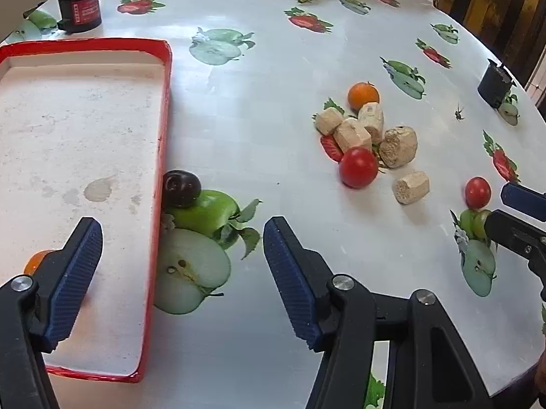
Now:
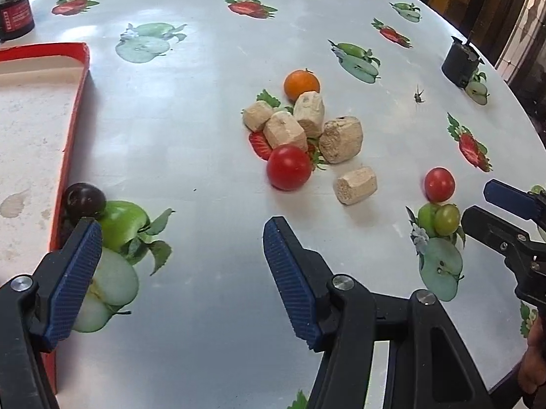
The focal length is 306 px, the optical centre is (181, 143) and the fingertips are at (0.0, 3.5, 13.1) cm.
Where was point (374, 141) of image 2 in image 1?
[423, 151]
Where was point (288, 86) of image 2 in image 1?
[352, 97]
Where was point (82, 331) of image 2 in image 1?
[174, 313]
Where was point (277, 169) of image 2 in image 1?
[350, 168]
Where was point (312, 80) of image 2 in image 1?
[373, 92]
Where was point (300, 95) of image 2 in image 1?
[363, 105]
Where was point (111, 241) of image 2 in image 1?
[202, 227]
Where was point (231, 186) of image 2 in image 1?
[309, 182]
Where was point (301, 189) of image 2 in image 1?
[368, 187]
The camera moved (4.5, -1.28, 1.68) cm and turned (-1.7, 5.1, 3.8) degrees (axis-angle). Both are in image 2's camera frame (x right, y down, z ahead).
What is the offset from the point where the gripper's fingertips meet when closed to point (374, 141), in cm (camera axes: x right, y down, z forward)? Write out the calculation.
Match in image 1: (423, 151)
Lens distortion: too large to triangulate
Depth by eye ≈ 24.8 cm
Right of the camera ≈ 18.2 cm
Down from the camera ≈ -0.2 cm
Offset = (right, down, depth) − fingertips = (18.2, -0.2, 24.8) − (0.0, 3.5, 13.1) = (18.2, -3.7, 11.7) cm
If I closed now, would that point be between the fingertips? no
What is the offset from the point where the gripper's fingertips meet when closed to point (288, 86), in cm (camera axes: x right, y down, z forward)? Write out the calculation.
Match in image 1: (352, 97)
Lens distortion: too large to triangulate
Depth by eye ≈ 26.4 cm
Right of the camera ≈ 9.7 cm
Down from the camera ≈ -5.1 cm
Offset = (right, down, depth) − fingertips = (9.7, -5.1, 26.4) − (0.0, 3.5, 13.1) = (9.7, -8.6, 13.3) cm
If I closed now, would that point be between the fingertips? no
